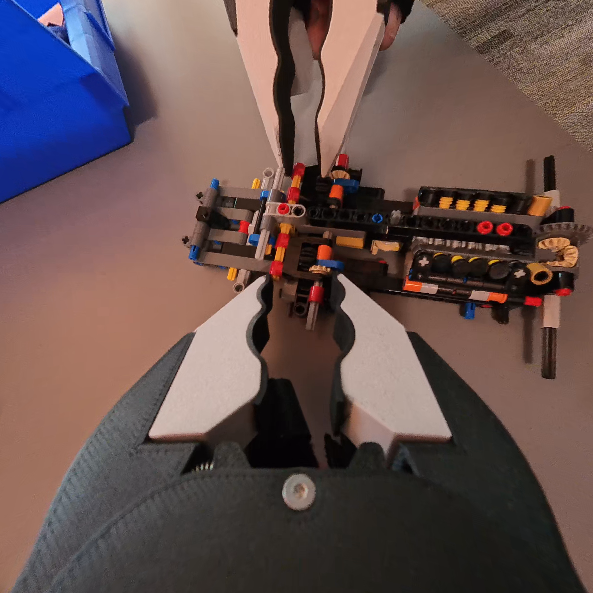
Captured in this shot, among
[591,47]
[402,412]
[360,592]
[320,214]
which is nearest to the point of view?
[360,592]

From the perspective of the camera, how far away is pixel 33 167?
0.207 m

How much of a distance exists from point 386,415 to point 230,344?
0.051 metres

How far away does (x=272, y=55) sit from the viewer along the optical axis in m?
0.130

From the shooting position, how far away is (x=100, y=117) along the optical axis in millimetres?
192

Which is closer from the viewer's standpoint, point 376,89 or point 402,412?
point 402,412

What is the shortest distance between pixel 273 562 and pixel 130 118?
0.970ft

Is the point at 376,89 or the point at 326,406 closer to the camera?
the point at 326,406

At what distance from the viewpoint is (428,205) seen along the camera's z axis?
0.138 meters

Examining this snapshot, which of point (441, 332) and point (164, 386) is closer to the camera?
point (164, 386)

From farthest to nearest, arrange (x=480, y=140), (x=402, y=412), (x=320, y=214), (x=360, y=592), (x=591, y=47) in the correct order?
(x=591, y=47) → (x=480, y=140) → (x=320, y=214) → (x=402, y=412) → (x=360, y=592)

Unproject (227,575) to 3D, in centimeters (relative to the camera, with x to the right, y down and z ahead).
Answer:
(-1.0, 4.2, 3.9)

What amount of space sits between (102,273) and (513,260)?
245 millimetres

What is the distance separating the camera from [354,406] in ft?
0.221

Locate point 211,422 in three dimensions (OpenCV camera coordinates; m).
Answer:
(-0.020, 0.030, 0.064)

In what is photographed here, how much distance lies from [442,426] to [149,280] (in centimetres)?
18.6

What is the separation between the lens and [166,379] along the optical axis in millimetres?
76

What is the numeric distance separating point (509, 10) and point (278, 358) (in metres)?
1.786

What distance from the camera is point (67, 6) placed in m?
0.189

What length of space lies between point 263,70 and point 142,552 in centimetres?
17.6

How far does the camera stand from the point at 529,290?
0.410 ft

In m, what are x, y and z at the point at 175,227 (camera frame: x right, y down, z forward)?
(-0.085, -0.048, 0.193)

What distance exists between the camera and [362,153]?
184mm
